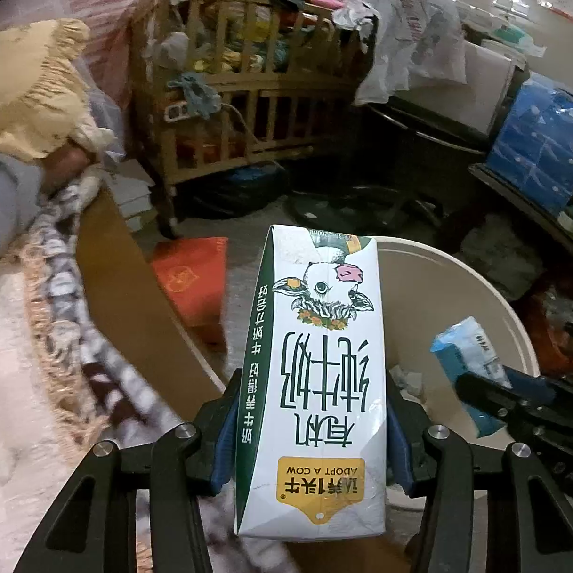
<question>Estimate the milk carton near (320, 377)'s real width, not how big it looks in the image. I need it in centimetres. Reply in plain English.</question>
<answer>To fit around the milk carton near (320, 377), the fingers should spread 4.8 centimetres.</answer>
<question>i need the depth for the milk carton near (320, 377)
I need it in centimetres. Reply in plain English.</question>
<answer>The depth of the milk carton near (320, 377) is 9.1 centimetres.</answer>
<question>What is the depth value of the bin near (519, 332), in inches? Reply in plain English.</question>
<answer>The bin near (519, 332) sits 9.9 inches from the camera.</answer>
